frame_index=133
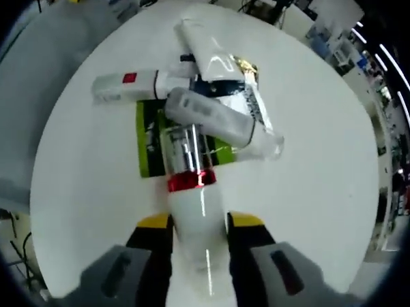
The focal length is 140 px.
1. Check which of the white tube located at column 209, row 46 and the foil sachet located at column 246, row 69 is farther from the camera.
the foil sachet
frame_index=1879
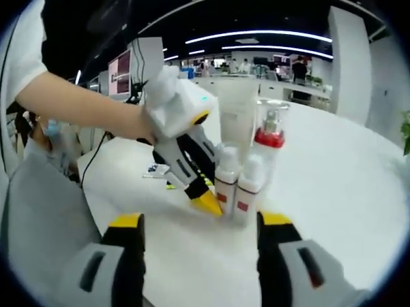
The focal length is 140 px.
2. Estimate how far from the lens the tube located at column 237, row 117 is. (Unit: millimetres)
179 mm
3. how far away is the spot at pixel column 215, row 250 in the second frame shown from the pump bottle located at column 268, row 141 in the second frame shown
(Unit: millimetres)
157 mm
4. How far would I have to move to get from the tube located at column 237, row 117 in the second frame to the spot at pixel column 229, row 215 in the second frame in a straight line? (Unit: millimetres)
147 mm
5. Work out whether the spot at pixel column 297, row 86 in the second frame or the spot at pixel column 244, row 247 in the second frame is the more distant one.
the spot at pixel column 297, row 86 in the second frame
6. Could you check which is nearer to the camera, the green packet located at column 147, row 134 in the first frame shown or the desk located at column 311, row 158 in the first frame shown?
the green packet
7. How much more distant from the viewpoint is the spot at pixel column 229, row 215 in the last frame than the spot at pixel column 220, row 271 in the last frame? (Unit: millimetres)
71 mm
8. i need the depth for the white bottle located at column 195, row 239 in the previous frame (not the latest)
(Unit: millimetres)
88 mm
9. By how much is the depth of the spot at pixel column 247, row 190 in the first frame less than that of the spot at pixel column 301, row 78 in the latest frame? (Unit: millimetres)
2609 mm
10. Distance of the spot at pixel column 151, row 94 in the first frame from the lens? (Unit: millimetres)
130 mm
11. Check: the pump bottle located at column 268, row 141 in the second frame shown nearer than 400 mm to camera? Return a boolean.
true
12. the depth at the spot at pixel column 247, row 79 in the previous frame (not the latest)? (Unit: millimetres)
179 mm
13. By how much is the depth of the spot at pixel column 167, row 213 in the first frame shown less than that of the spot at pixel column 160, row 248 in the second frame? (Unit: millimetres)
64 mm
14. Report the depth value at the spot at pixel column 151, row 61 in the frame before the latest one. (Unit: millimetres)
163 mm
